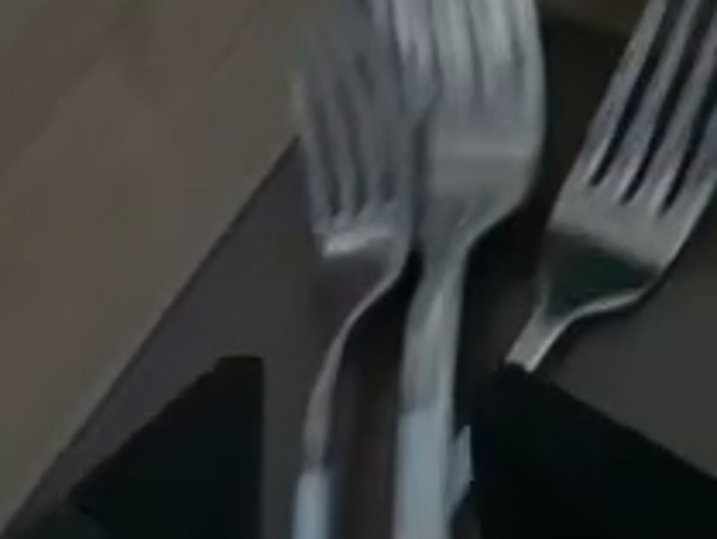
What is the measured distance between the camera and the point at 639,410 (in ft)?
0.55

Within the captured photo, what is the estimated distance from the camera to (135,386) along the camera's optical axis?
192 mm

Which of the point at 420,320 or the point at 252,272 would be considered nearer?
the point at 420,320

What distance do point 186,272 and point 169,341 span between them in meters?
0.01

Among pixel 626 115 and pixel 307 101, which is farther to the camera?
pixel 307 101

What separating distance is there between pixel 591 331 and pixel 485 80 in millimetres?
44

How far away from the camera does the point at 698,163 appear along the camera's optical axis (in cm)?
17.9

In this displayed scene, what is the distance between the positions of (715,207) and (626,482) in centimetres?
10.9

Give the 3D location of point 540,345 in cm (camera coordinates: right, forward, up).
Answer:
(2.7, 17.1, -1.1)

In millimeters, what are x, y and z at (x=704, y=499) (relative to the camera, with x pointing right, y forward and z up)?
(23, 77, -16)

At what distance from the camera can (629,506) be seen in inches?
2.99

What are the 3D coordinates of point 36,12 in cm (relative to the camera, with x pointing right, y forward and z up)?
(-7.2, 24.0, 5.7)

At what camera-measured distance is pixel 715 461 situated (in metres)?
0.16

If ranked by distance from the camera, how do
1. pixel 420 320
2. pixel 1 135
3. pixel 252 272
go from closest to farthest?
1. pixel 420 320
2. pixel 252 272
3. pixel 1 135

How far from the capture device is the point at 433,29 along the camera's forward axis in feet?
0.61

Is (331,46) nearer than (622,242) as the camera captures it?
No

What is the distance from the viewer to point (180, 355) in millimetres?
192

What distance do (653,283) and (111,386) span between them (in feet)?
0.30

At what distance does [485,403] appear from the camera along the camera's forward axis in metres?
0.10

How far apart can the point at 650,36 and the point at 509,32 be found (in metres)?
0.02

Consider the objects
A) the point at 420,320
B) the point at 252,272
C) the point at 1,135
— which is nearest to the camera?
the point at 420,320

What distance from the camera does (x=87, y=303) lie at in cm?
20.2

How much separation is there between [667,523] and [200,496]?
0.100 feet
